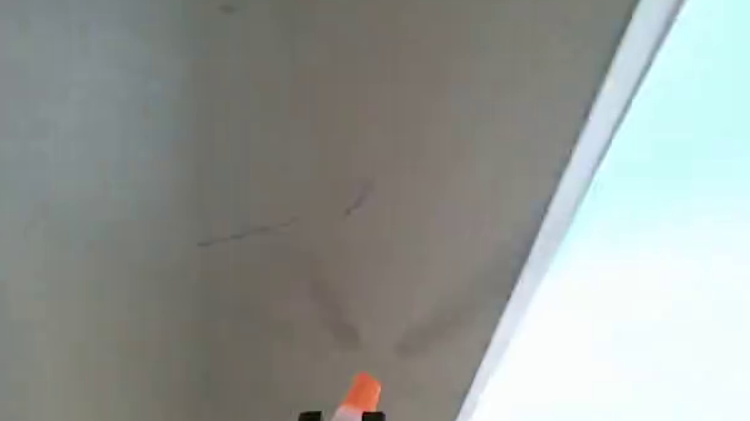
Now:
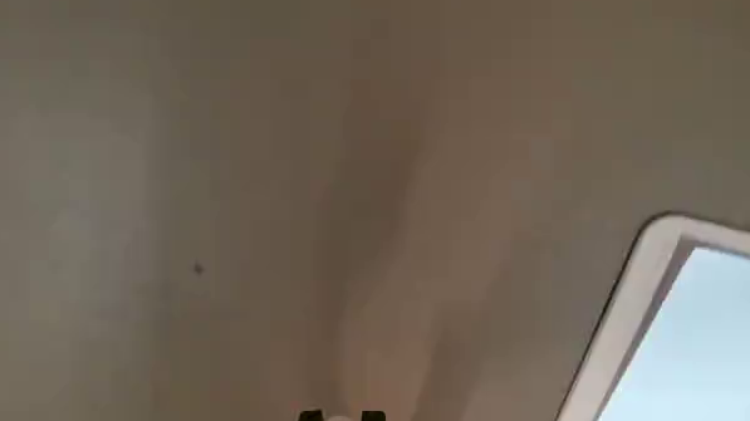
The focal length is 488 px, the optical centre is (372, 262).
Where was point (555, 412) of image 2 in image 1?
[576, 135]
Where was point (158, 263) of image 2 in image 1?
[190, 9]
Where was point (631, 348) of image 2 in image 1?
[652, 57]
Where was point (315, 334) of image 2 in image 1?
[351, 74]
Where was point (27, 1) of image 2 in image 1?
out of view
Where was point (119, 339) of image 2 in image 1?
[159, 102]
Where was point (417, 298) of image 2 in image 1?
[449, 22]
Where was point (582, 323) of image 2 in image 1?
[607, 35]
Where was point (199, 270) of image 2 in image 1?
[232, 14]
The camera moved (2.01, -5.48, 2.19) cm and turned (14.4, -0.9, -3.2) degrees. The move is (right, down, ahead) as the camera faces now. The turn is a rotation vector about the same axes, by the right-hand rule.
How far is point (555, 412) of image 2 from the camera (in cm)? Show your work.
Match in image 1: (576, 135)
Lens distortion: small
With the camera's turn undone = (576, 135) rotated by (-14.4, 0.9, 3.2) degrees = (582, 271)
Parallax in y = 271 − 412 = -141 px
Pixels from centre = 271 − 262 = 9 px
Depth = (focal length × move down − pixels from centre × move ahead) / parallax = (488 × (-5.48) − 9 × 2.19) / (-141) = (-2674.24 − 19.71) / (-141) = -2693.95 / (-141) = 19.1 cm
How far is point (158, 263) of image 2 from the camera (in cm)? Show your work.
Match in image 1: (190, 9)
Lens distortion: small
With the camera's turn undone = (190, 9) rotated by (-14.4, 0.9, 3.2) degrees = (225, 142)
Parallax in y = 142 − 263 = -121 px
Pixels from centre = 142 − 262 = -120 px
Depth = (focal length × move down − pixels from centre × move ahead) / parallax = (488 × (-5.48) − (-120) × 2.19) / (-121) = (-2674.24 − (-262.8)) / (-121) = -2411.44 / (-121) = 19.9 cm
